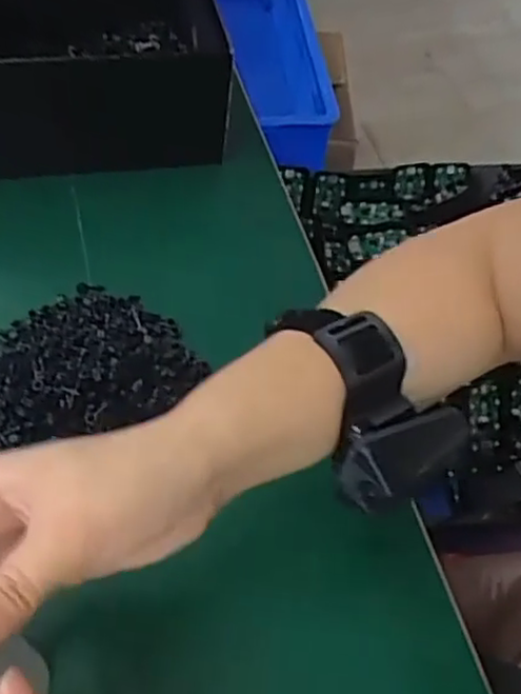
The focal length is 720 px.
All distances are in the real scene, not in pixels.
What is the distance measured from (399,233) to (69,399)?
458 millimetres

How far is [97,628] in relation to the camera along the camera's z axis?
0.349 meters

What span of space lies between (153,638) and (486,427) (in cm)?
38.9

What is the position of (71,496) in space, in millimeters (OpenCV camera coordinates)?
(-67, 53, 248)

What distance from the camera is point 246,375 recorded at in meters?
0.311

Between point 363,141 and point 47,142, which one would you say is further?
point 363,141

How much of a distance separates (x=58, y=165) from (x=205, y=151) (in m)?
0.106

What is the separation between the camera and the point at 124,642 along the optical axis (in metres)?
0.350

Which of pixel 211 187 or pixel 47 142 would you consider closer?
pixel 47 142

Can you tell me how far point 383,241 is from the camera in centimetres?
74.6

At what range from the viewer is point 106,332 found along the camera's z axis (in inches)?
16.63

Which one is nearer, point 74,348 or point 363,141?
point 74,348

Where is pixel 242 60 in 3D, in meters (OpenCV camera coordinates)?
(-0.034, -0.497, 1.326)

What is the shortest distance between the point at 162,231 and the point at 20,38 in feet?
0.659

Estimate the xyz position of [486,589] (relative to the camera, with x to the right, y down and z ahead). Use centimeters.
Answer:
(16.2, 17.3, 50.9)

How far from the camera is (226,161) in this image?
0.554 metres

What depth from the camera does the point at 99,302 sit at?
43.6 cm

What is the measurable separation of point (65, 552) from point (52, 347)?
0.605 ft

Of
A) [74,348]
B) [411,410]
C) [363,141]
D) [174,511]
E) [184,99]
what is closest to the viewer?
[174,511]

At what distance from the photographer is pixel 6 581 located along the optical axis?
9.39 inches

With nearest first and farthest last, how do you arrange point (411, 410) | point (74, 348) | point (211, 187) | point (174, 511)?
point (174, 511) → point (411, 410) → point (74, 348) → point (211, 187)

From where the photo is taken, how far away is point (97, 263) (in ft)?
1.846

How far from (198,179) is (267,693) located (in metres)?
0.366
